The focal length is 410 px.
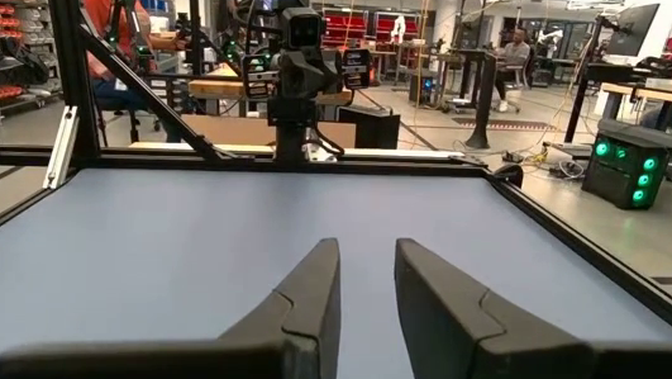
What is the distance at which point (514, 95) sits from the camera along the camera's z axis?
5008 millimetres

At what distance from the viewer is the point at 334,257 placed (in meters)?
0.09

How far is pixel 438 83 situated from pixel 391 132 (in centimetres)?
269.3

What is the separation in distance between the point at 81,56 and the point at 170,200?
1.063 ft

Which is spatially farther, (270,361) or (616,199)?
(616,199)

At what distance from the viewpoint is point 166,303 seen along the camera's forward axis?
0.37m

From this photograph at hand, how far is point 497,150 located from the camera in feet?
14.01

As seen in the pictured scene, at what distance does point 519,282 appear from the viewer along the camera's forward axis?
436 mm

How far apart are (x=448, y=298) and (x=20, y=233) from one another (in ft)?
1.86

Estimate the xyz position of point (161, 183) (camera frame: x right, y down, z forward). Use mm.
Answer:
(-287, -10, 667)

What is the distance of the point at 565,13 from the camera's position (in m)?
4.61

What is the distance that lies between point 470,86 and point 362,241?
16.111 ft

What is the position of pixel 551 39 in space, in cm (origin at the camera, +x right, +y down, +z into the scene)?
(243.3, -168.7, 466.2)

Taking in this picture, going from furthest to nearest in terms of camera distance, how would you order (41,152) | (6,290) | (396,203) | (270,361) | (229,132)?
(229,132)
(41,152)
(396,203)
(6,290)
(270,361)

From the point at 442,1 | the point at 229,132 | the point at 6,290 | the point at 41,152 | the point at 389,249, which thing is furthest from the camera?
the point at 442,1

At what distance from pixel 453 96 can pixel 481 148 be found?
1010 millimetres

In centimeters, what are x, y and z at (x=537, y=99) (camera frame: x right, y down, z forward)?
(238.4, -106.3, 488.3)

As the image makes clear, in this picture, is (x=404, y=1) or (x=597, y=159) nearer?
(x=597, y=159)

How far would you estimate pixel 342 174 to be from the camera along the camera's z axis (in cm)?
76.6

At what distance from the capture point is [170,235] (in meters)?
0.49

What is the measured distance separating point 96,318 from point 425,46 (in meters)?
4.93

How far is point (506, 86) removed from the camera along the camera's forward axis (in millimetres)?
5019
